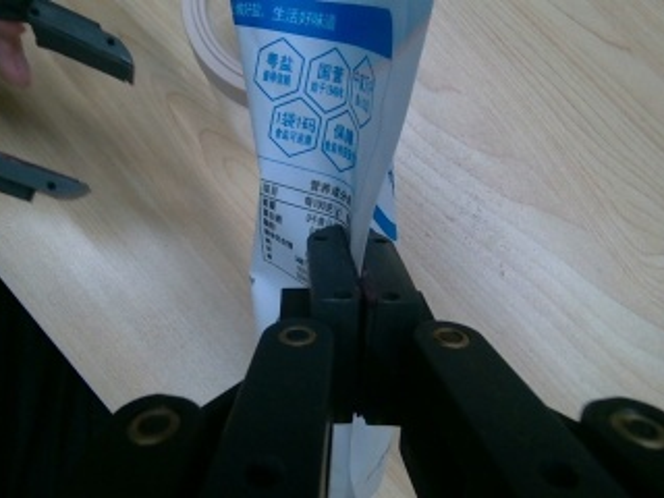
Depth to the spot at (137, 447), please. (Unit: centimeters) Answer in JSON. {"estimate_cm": 5.3}
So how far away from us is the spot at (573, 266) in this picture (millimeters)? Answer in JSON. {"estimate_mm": 262}
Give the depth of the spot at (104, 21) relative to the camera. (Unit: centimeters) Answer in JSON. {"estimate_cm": 25.3}
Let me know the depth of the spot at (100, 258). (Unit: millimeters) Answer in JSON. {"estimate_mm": 242}
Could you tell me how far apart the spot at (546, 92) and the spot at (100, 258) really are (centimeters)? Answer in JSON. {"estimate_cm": 27.3}
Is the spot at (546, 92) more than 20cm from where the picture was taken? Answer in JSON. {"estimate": true}
